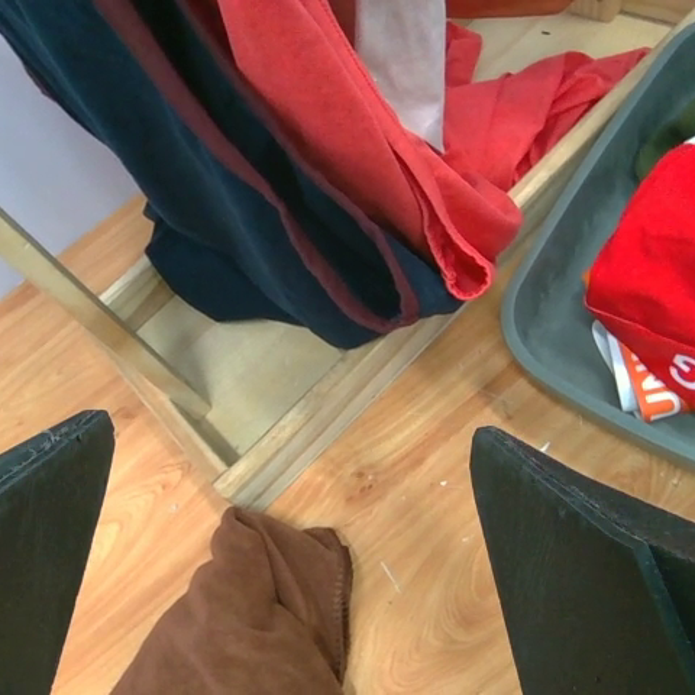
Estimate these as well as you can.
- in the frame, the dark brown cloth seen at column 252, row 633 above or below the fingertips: Below.
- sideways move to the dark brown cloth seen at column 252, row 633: Left by 2.3 centimeters.
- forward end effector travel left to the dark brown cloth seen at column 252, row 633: 2.6 centimeters.
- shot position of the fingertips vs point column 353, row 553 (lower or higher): Higher.
